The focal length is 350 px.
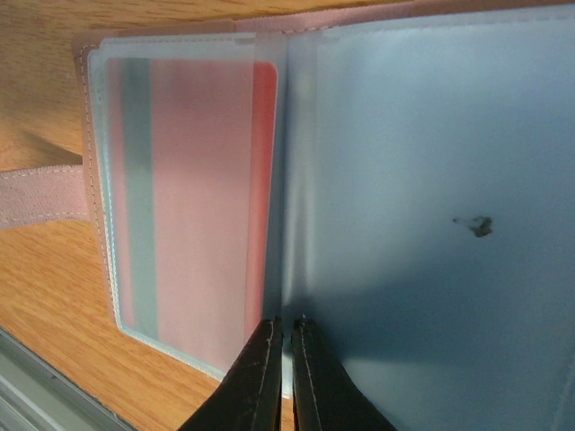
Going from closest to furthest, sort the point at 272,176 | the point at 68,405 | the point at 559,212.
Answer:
the point at 559,212 → the point at 272,176 → the point at 68,405

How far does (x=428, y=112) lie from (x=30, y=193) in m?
0.136

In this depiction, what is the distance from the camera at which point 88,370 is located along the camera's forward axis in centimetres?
16.2

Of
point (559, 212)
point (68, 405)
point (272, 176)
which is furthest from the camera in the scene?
point (68, 405)

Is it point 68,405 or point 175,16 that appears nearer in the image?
point 175,16

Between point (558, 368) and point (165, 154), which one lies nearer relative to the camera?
point (558, 368)

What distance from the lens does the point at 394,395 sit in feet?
0.278

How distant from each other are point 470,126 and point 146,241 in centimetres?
8.9

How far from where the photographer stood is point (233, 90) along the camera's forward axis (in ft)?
0.260

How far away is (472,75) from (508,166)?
0.017m

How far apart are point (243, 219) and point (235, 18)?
50 millimetres

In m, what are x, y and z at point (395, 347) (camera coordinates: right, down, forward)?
(0.026, 0.031, 0.081)

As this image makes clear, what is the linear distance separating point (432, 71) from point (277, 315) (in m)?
0.067

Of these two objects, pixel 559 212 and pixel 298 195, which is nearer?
pixel 559 212

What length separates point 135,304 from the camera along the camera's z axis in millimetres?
116

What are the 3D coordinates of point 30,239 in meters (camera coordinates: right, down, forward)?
(-0.115, 0.012, 0.158)

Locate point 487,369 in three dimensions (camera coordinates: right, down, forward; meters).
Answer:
(0.042, 0.033, 0.073)

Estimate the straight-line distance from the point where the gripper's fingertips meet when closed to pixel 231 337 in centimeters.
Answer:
1.6

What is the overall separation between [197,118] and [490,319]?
7.8 cm

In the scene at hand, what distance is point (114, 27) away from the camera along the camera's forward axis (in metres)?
0.106

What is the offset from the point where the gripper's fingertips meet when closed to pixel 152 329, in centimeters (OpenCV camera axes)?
(-4.4, 0.5, 2.0)

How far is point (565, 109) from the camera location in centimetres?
5.8

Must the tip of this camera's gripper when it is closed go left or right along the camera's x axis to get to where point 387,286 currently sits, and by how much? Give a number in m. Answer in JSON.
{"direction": "right", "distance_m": 0.022}

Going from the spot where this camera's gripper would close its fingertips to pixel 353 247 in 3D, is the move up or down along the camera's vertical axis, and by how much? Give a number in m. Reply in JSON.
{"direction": "up", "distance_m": 0.026}

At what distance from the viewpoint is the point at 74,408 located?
0.190 metres

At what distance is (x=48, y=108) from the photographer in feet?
0.427

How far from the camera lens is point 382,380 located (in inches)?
3.36
